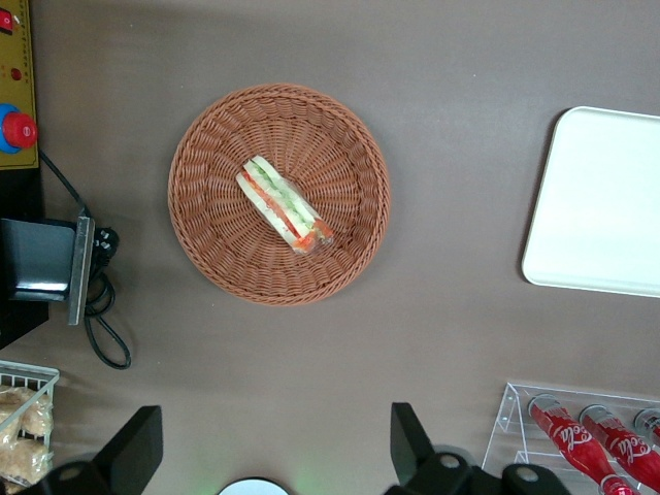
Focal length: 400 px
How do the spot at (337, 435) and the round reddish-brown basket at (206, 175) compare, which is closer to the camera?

The round reddish-brown basket at (206, 175).

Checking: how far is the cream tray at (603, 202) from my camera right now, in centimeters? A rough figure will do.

About 60 cm.

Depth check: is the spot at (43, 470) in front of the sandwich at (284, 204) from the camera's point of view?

No.

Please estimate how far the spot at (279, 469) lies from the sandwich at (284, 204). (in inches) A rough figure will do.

About 18 in.

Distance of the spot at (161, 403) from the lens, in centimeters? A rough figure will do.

About 65 cm.

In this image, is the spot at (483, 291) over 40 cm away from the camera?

Yes.

